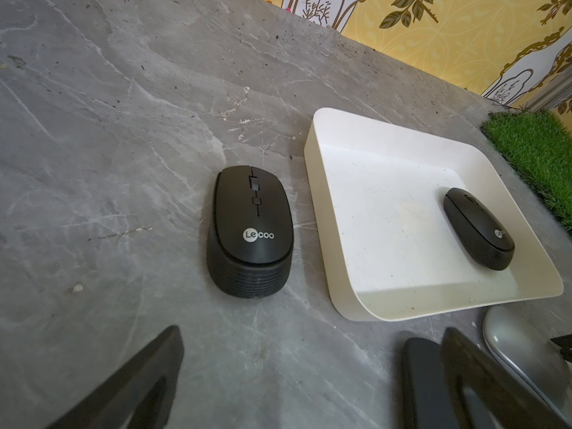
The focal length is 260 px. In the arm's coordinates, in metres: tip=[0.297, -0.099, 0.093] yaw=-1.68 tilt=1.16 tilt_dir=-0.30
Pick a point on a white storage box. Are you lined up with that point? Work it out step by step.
White storage box: pixel (385, 170)
Where the gripper would land, going straight down: (247, 368)
Offset right in the picture ≈ 0.142 m
Offset up in the picture ≈ 0.198 m
Picture right, in the arm's axes = (cos(yaw), sin(yaw)) = (cos(-1.68), sin(-1.68)) = (-0.109, -0.994)
Picture up, in the arm's axes = (-sin(yaw), cos(yaw)) = (0.994, -0.109)
Move = offset right · picture right + offset up · picture up = 0.142 · (-0.109, -0.994) + 0.198 · (0.994, -0.109) = (0.181, -0.163) m
Goal = tip + move = (0.297, -0.099) + (0.181, -0.163) = (0.478, -0.262) m
Distance to move = √(0.181² + (-0.163)²) = 0.244 m
Lined up (within 0.02 m)? 0.244 ≥ 0.02, so no
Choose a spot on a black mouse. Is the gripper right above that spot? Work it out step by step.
Black mouse: pixel (484, 237)
Where the gripper would land, going straight down: (247, 368)
Offset right in the picture ≈ 0.238 m
Offset up in the picture ≈ 0.120 m
Picture right, in the arm's axes = (cos(yaw), sin(yaw)) = (cos(-1.68), sin(-1.68)) = (-0.109, -0.994)
Picture up, in the arm's axes = (-sin(yaw), cos(yaw)) = (0.994, -0.109)
Move = offset right · picture right + offset up · picture up = 0.238 · (-0.109, -0.994) + 0.120 · (0.994, -0.109) = (0.093, -0.250) m
Goal = tip + move = (0.297, -0.099) + (0.093, -0.250) = (0.390, -0.349) m
Distance to move = √(0.093² + (-0.250)²) = 0.267 m
Lined up (within 0.02 m)? 0.267 ≥ 0.02, so no
